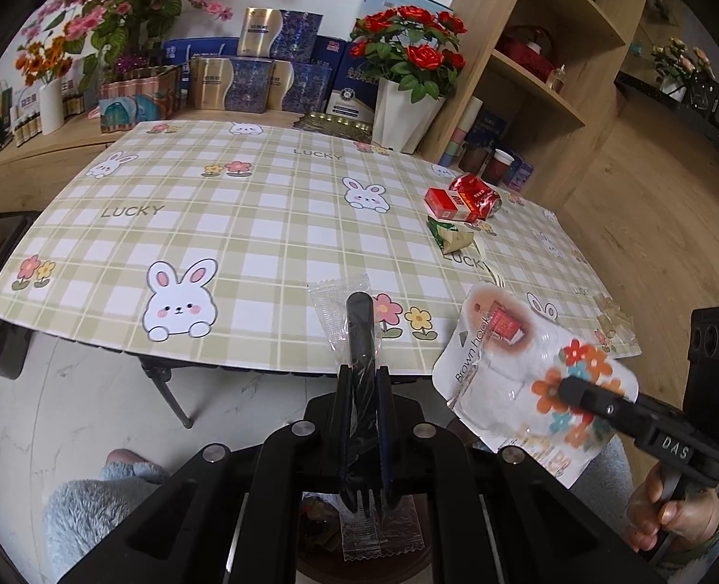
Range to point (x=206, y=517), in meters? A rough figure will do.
roughly 0.04 meters
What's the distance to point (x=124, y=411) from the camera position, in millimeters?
roughly 492 millimeters
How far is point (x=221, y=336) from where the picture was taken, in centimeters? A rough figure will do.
roughly 22 centimeters
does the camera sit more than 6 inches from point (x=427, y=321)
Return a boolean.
true
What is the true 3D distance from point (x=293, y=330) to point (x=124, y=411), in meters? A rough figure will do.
roughly 0.63 meters
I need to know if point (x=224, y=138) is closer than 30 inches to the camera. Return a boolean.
true
